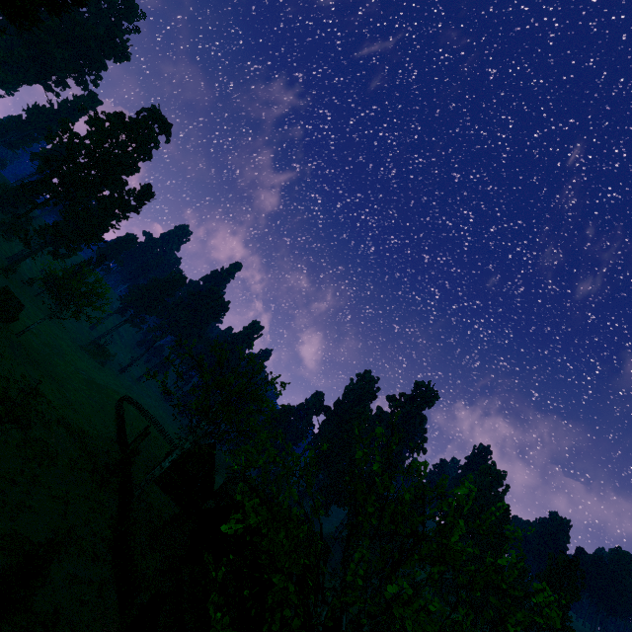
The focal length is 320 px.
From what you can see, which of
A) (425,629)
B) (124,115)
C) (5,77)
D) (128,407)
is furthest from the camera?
(5,77)

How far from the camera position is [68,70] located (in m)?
77.2

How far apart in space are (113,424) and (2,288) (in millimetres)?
20739

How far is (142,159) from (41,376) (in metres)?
54.8

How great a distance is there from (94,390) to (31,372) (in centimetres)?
1872

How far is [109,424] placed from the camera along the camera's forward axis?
41031 millimetres

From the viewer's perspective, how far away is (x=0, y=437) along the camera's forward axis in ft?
66.5

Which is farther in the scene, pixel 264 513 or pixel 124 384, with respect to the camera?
pixel 124 384

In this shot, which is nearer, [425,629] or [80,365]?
[425,629]

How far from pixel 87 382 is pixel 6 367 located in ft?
77.5

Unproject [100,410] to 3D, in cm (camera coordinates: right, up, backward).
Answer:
(-2893, -1265, -4238)

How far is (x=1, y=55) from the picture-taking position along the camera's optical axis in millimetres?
71938

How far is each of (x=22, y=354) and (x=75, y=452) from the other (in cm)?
1419

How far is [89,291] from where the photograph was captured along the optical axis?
36094 mm

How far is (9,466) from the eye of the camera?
1972cm

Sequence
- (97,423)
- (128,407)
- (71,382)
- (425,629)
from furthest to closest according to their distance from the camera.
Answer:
(128,407)
(71,382)
(97,423)
(425,629)

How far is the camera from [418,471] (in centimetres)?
1102

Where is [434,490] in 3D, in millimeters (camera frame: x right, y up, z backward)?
(4010, -5873, -10648)

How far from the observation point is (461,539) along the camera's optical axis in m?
74.6

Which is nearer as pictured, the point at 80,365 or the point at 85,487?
the point at 85,487

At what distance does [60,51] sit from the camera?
78562 millimetres

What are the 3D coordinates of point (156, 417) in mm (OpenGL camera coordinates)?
(-39145, -24844, -77562)

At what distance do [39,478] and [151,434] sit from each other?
4159 cm
